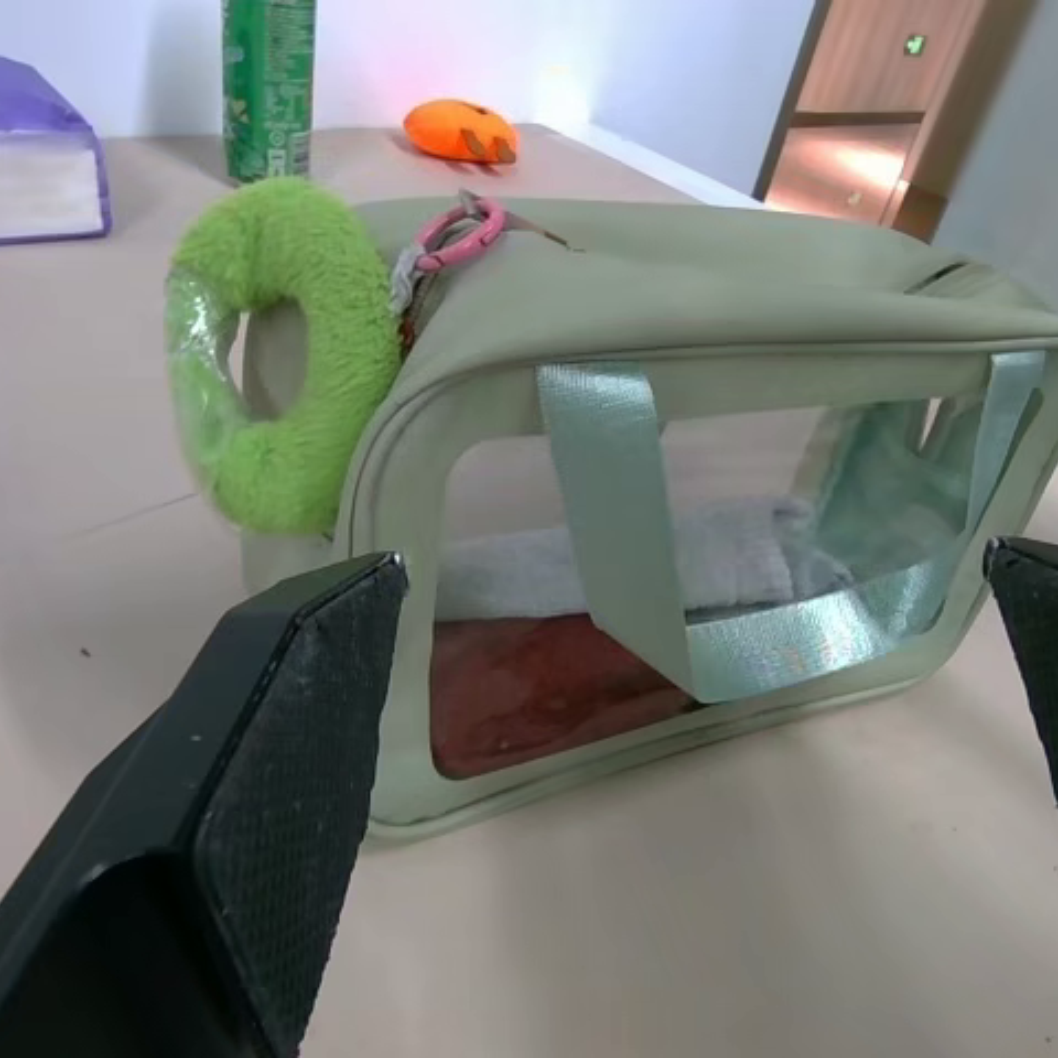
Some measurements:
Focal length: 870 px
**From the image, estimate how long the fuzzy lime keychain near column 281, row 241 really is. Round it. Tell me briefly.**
7 centimeters end to end.

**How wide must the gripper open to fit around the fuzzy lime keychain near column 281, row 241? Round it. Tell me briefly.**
About 5 centimeters.

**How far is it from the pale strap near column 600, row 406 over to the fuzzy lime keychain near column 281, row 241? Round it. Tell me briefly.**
Somewhere around 7 centimeters.

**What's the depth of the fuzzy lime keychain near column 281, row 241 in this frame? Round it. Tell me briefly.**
17 centimeters.

